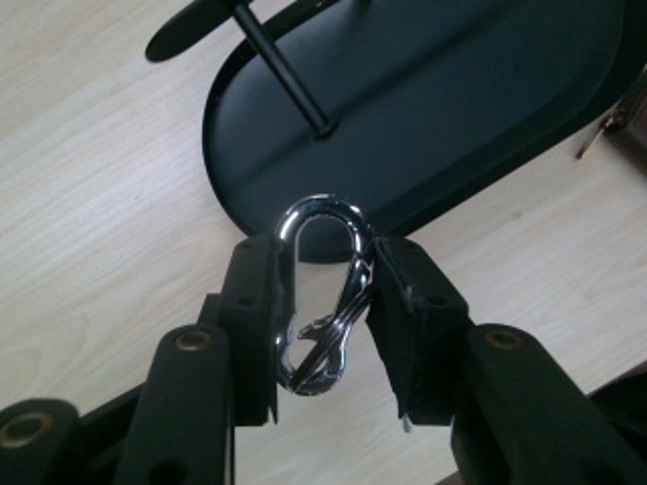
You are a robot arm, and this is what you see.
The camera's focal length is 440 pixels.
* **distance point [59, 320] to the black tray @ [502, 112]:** 331 millimeters
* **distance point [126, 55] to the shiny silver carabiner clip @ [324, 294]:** 203 millimeters
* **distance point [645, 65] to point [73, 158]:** 384 millimeters
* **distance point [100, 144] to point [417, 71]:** 211 millimeters
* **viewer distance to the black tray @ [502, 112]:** 300 millimeters
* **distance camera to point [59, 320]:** 286 millimeters
